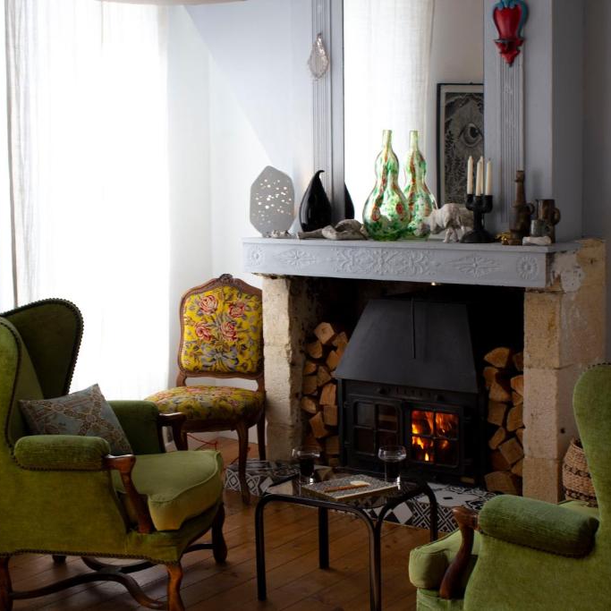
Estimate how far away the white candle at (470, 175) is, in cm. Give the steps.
Edge pixels: (471, 155), (470, 194)
Physical size: about 17.1 cm
Apparent size = sqrt((471 - 470)^2 + (194 - 155)^2) = 39 px
Focal length: about 1040 px
Distance = focal length * physical size / apparent size = 1040 * 17.1 / 39 = 456.0 cm
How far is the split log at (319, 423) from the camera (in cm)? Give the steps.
Edge pixels: (315, 413), (322, 438)
Physical size: about 12.8 cm
Apparent size = sqrt((322 - 315)^2 + (438 - 413)^2) = 26 px
Distance = focal length * physical size / apparent size = 1040 * 12.8 / 26 = 512.0 cm
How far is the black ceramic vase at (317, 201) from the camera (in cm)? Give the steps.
Edge pixels: (316, 171), (328, 225)
Physical size: about 26.6 cm
Apparent size = sqrt((328 - 316)^2 + (225 - 171)^2) = 55 px
Distance = focal length * physical size / apparent size = 1040 * 26.6 / 55 = 503.0 cm
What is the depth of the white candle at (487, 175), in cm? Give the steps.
Edge pixels: (488, 159), (487, 195)
Physical size: about 15.2 cm
Apparent size = sqrt((488 - 487)^2 + (195 - 159)^2) = 36 px
Distance = focal length * physical size / apparent size = 1040 * 15.2 / 36 = 439.1 cm
